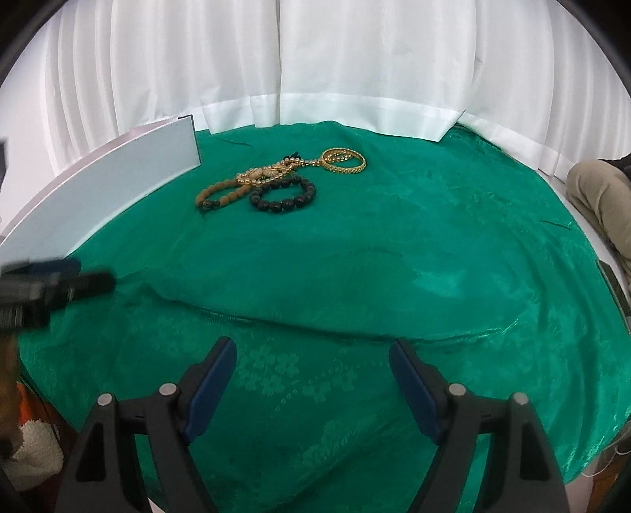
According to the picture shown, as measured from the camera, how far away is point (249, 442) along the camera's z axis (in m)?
0.09

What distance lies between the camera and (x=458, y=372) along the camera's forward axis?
114mm

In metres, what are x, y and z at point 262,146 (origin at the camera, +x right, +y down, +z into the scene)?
(-0.097, -0.235, 0.396)

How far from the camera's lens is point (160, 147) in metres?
0.29

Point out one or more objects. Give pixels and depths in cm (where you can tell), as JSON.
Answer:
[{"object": "black bead bracelet", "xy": [284, 196]}, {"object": "gold bangle", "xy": [343, 159]}, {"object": "green cloth", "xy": [394, 253], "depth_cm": 18.3}, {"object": "brown bead bracelet", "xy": [221, 195]}, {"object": "gold chain", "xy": [262, 173]}]

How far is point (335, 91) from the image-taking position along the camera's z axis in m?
0.48

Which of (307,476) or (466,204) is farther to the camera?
(466,204)

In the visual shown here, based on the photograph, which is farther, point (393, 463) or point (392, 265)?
point (392, 265)

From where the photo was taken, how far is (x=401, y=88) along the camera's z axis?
41.1 cm

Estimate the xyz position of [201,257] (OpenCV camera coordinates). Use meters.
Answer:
(-0.093, -0.013, 0.184)

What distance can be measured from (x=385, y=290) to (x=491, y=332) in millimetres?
82

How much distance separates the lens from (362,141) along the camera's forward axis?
360 mm

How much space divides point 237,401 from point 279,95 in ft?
2.13

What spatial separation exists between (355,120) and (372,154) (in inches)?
10.69

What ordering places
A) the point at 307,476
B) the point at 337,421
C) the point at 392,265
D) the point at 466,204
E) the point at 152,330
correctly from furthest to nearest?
the point at 466,204, the point at 392,265, the point at 152,330, the point at 337,421, the point at 307,476

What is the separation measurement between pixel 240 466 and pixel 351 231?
18.7 cm

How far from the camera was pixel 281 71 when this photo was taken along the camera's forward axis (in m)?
0.44

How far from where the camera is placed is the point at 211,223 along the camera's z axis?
221 mm
